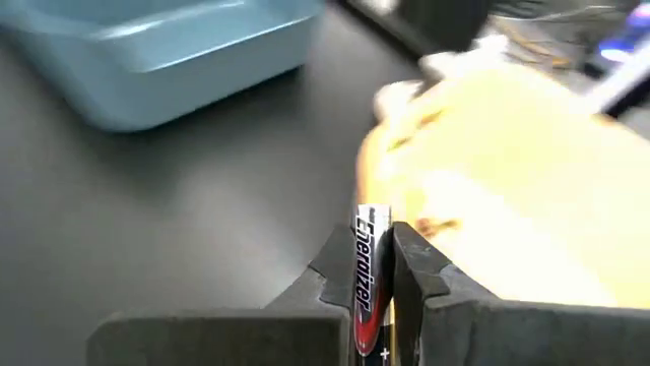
What is the distance between the camera and the surface at (473, 75)?
25.8 cm
From the camera's point of view, is the slender silvery battery near (370, 273) more than 20 cm away? Yes or no?
No
depth from camera for the surface at (170, 206)
27.9 cm
Of the surface at (580, 55) and the surface at (126, 31), which one is farther from the camera?
The surface at (580, 55)
camera distance: the surface at (379, 76) less than the surface at (583, 345)? Yes or no?
No
